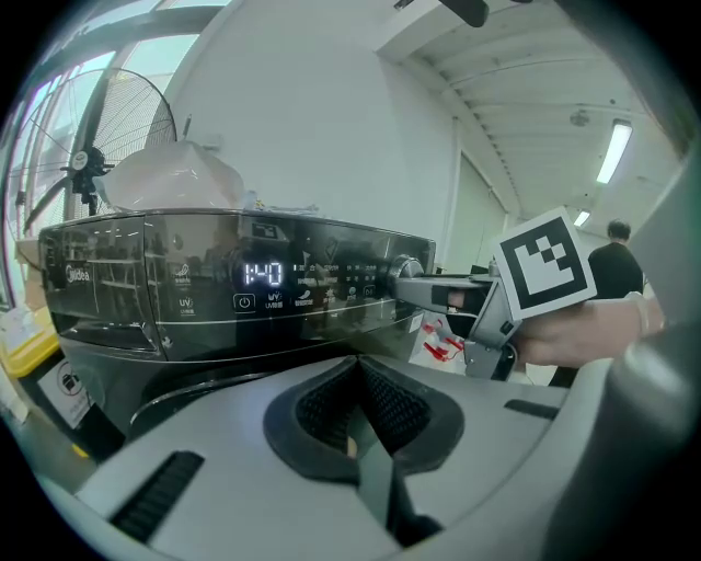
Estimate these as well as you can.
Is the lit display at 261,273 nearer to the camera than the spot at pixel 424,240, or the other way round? The lit display at 261,273.
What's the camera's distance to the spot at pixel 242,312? 12.5 centimeters.
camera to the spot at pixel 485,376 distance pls 11.9 centimeters.
